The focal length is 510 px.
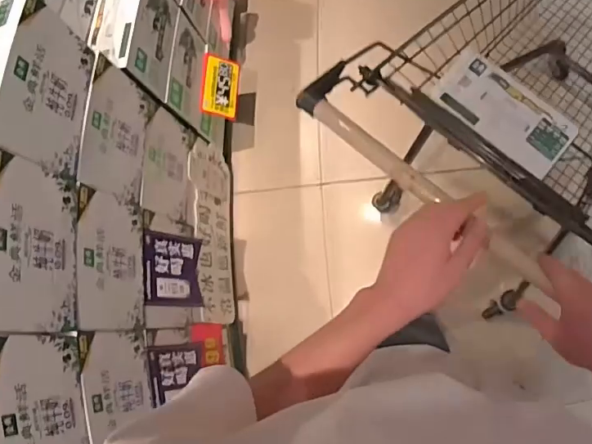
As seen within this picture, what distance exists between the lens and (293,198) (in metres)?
1.605

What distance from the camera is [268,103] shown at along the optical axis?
1651 mm

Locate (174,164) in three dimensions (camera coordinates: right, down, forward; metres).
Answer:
(-0.314, -0.135, 1.260)

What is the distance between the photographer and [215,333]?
4.352 feet

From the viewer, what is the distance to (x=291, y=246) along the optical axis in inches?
61.86

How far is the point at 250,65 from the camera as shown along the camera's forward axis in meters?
1.690

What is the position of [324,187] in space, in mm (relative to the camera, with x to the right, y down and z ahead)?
(90, -108, 1581)

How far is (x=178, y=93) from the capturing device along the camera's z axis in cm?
125.4

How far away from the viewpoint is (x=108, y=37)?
40.06 inches

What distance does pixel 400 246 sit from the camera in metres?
0.524

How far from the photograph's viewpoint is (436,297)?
0.483m

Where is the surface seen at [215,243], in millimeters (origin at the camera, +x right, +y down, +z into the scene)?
(-239, 65, 1470)

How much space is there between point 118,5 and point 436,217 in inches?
35.76
